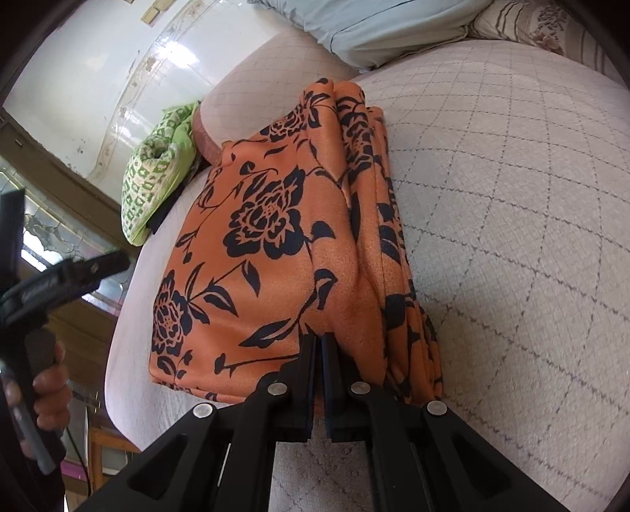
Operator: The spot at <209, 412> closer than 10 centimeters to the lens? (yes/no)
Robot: Yes
